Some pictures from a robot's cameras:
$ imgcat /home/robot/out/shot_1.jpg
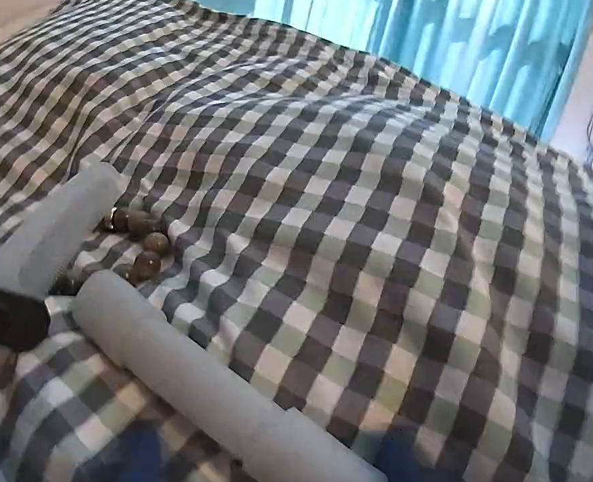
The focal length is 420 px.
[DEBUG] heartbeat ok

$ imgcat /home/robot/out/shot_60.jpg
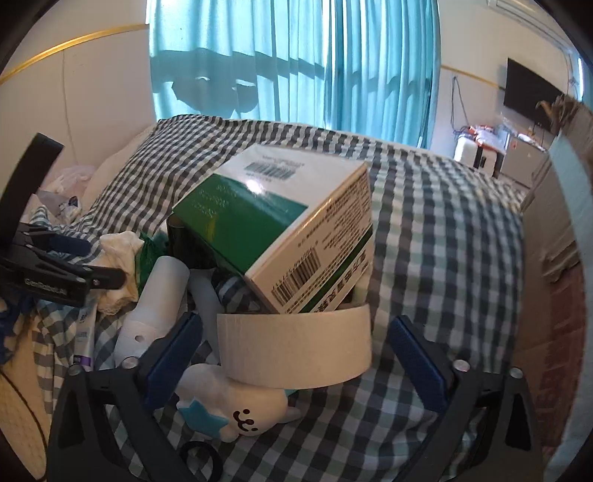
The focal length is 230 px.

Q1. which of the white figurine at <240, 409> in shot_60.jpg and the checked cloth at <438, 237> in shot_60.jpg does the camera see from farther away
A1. It's the checked cloth.

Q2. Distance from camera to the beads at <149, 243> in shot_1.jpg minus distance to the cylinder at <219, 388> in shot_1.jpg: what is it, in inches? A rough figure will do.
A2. Just about 3 in.

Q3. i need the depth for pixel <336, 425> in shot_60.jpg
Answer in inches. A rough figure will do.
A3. 4 in, roughly.

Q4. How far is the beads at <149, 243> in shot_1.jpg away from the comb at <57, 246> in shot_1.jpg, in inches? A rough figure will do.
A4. 2 in or so.

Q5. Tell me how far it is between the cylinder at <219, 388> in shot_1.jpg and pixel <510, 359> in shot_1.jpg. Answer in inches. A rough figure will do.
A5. About 4 in, straight-line.

